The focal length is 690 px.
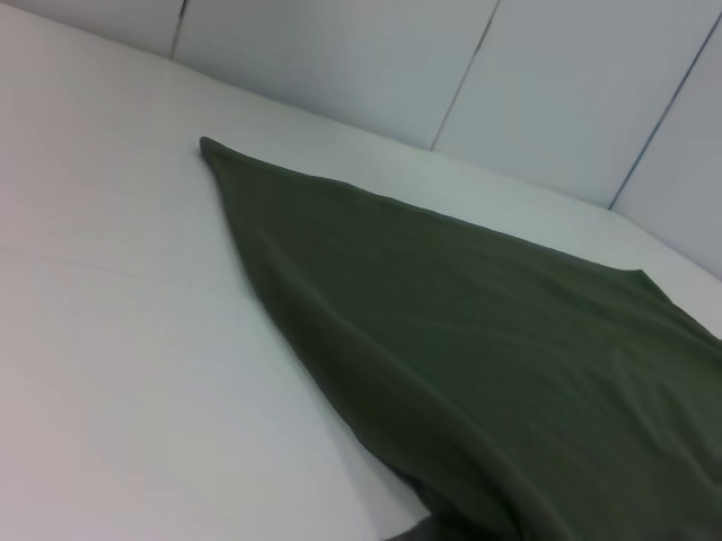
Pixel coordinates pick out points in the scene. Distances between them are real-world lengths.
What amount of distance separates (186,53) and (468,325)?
0.564m

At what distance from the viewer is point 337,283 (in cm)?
44.1

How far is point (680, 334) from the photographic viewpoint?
64.3 centimetres

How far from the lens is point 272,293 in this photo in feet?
1.280

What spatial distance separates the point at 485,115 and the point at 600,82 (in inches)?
7.92

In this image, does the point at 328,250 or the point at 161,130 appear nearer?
the point at 328,250

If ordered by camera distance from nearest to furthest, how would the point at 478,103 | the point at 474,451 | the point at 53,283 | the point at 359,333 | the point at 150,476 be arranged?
the point at 150,476
the point at 474,451
the point at 53,283
the point at 359,333
the point at 478,103

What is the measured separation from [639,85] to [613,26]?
0.392 ft

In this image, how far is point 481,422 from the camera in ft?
1.148

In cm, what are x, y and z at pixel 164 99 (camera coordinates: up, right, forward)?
(17.4, -18.7, 68.3)

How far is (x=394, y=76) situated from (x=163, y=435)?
2.565ft

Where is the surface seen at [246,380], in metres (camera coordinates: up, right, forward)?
(-0.047, -0.047, 0.304)

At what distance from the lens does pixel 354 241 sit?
524 mm

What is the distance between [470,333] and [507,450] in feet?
0.425

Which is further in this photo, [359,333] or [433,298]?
[433,298]

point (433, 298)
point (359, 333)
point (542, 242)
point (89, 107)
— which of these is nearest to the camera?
point (359, 333)

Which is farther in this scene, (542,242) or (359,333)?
(542,242)

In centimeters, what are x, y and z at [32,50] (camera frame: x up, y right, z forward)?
(21.1, -30.0, 64.8)

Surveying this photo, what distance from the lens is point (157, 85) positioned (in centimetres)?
72.2

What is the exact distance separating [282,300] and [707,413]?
0.317m

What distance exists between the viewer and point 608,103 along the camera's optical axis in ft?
3.613

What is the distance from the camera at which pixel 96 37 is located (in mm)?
795

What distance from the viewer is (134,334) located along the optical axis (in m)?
0.303
